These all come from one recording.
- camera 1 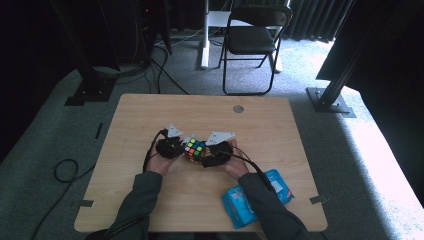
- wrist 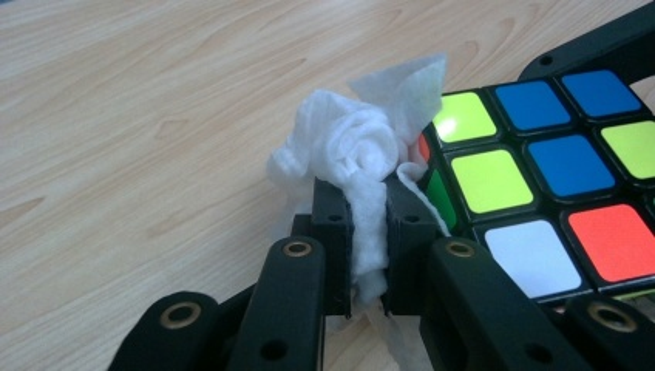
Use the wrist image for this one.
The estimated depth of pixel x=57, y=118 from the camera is 0.20 metres.
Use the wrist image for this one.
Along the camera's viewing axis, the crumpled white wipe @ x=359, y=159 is 0.10 metres out.
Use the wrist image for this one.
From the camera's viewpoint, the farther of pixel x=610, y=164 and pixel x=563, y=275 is pixel x=610, y=164.
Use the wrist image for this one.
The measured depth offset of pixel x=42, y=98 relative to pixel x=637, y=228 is 0.12 metres.
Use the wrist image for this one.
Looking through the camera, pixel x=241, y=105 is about 0.21 metres away.
